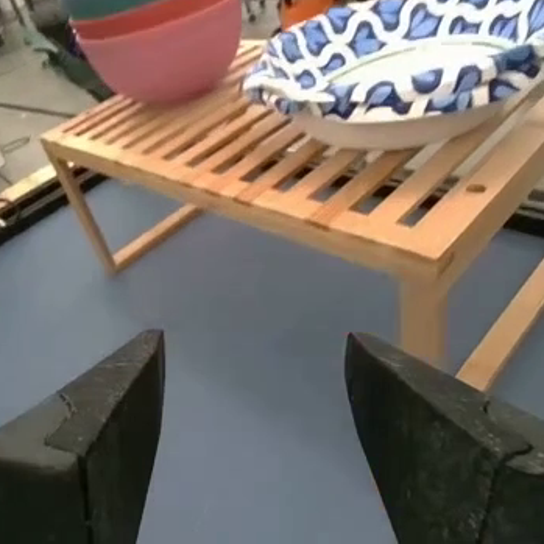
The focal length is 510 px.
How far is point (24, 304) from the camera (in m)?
0.590
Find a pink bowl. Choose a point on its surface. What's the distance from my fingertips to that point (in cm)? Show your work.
Where the fingertips would meet: pixel (264, 355), depth ≈ 10.9 cm
Pink bowl: pixel (172, 53), depth ≈ 41.3 cm
Forward = object depth - fingertip depth = 41.3 - 10.9 = 30.4 cm
Right of the fingertips ≈ -4.6 cm
Down from the fingertips ≈ -19.5 cm
Total distance = √(forward² + right² + down²) = √(30.4² + (-4.6)² + (-19.5)²) = 36.4 cm
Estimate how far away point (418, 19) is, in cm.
35.0
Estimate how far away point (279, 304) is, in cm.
47.9
